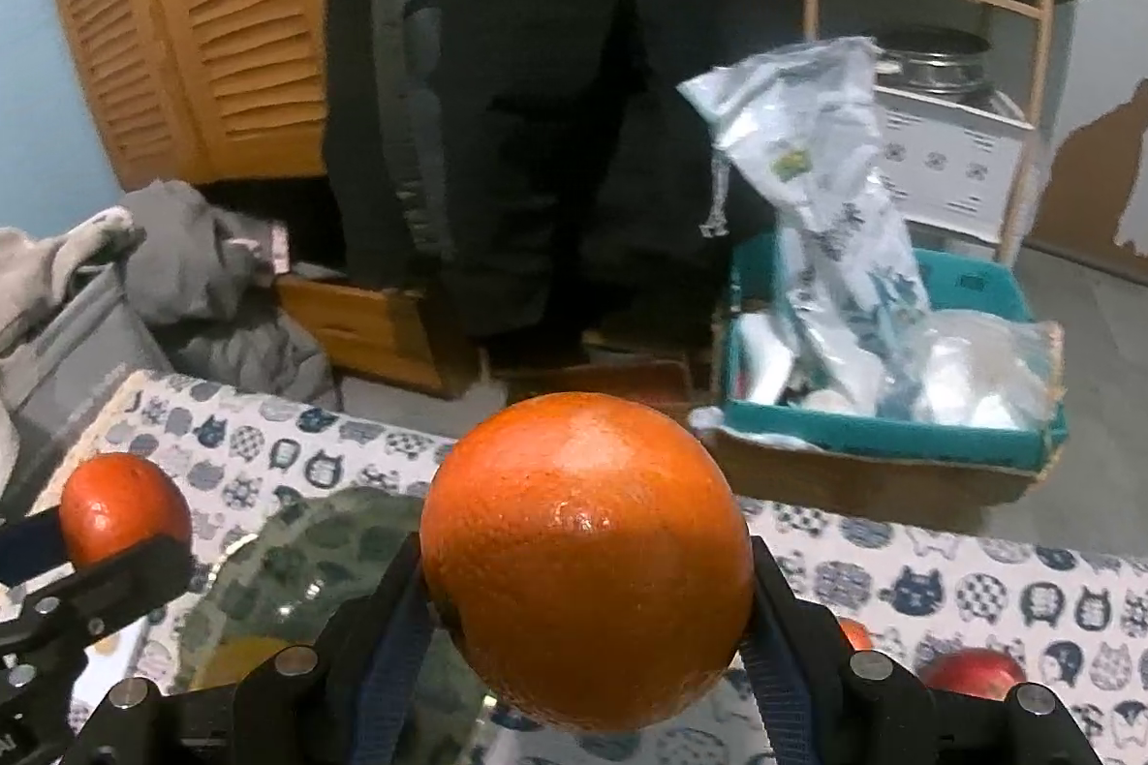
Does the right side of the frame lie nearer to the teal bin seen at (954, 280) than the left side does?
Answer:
yes
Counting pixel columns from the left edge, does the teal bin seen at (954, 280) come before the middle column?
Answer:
no
